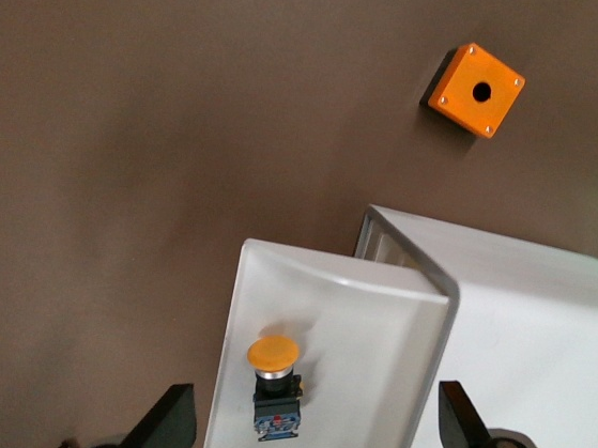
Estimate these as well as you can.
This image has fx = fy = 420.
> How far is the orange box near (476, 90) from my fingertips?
40.3 centimetres
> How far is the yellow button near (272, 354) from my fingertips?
15.3 centimetres
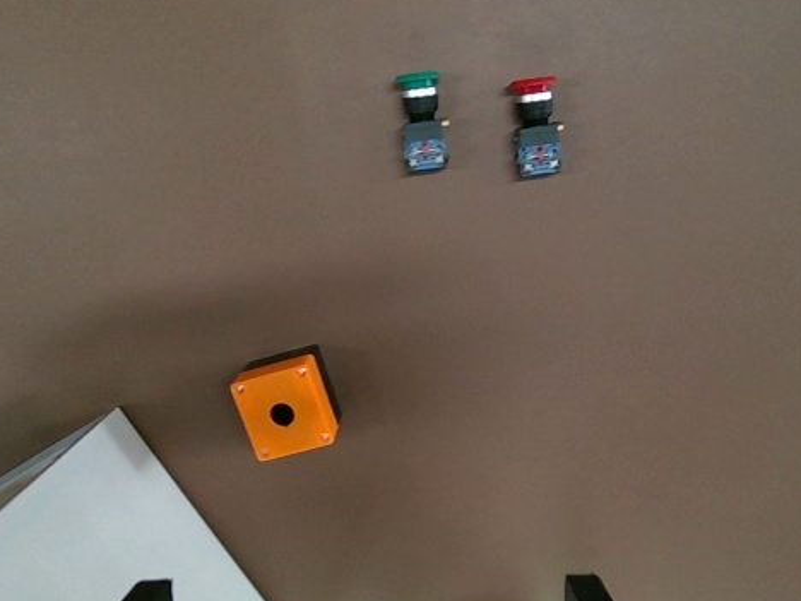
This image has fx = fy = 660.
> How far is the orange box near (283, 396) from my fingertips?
43.1 centimetres
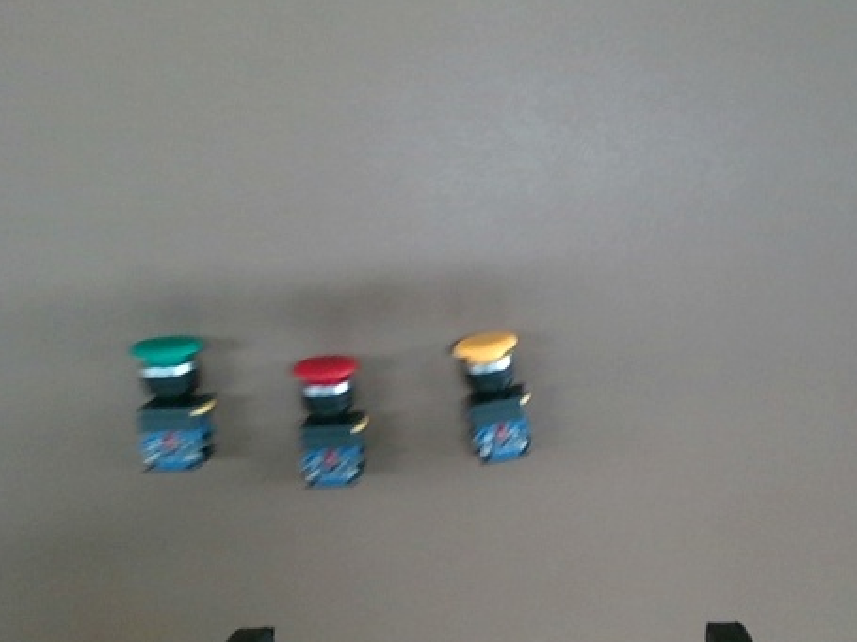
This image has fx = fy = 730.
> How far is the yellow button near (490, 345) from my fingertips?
29.9 centimetres
